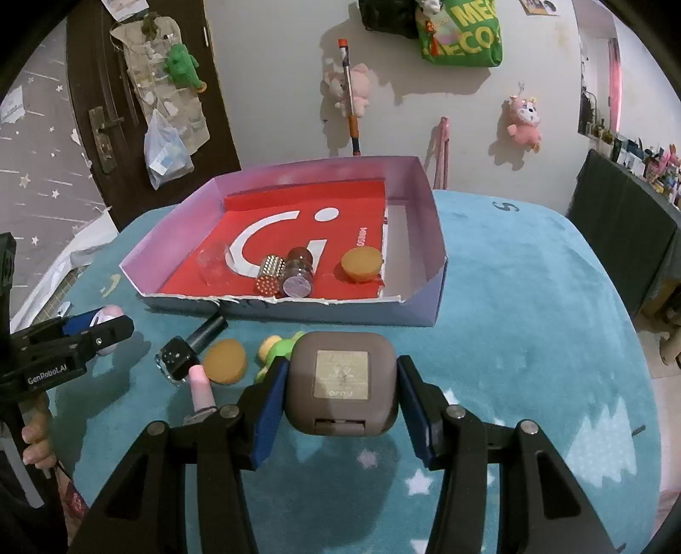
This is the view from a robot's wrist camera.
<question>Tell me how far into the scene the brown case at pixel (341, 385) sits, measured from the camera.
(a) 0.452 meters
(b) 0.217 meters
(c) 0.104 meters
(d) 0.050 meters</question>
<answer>c</answer>
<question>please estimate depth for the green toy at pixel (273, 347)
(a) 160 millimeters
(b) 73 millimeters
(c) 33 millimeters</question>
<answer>a</answer>
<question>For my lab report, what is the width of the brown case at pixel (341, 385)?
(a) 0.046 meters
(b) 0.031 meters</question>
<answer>a</answer>
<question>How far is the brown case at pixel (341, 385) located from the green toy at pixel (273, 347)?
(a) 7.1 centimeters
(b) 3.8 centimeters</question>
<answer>a</answer>
